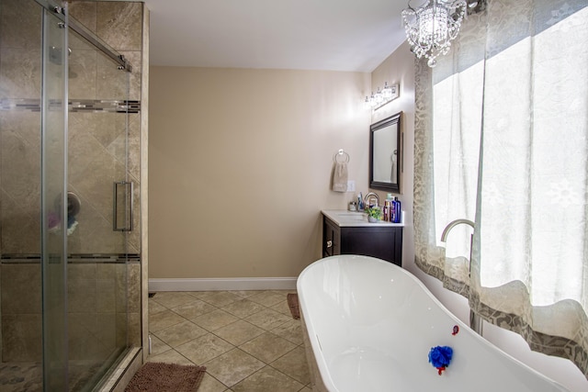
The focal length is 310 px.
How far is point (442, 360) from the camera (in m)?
1.511
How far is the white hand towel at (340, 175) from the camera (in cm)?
340.4
